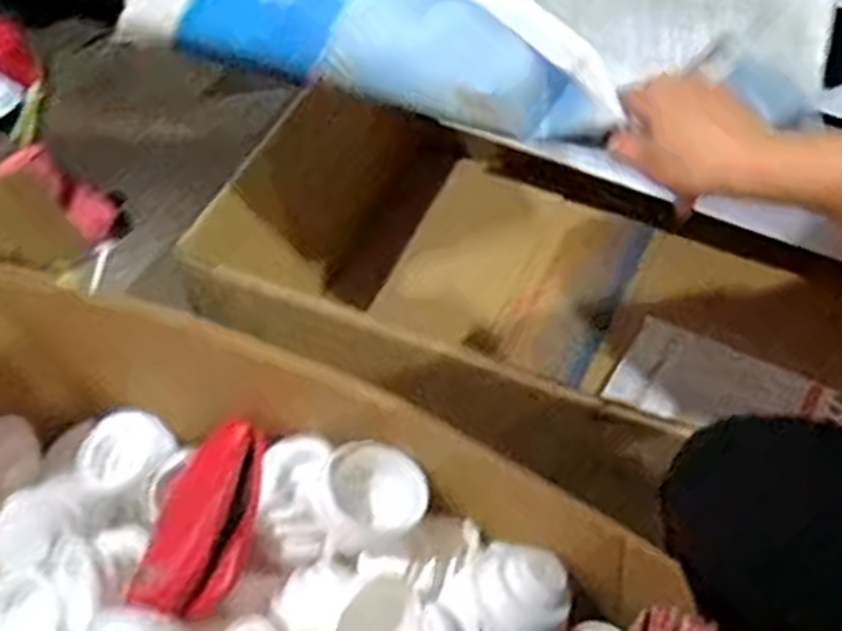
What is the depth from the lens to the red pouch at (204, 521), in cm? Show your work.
Opposite edges: (247, 421), (172, 618)
Actual size parallel to the image plane ≈ 16.7 cm
Size in pixels = √((247 - 172)² + (618 - 421)²) = 211 px
Focal length ≈ 920 px
Depth = focal length · actual size / size in pixels = 920 · 16.7 / 211 = 72.8 cm
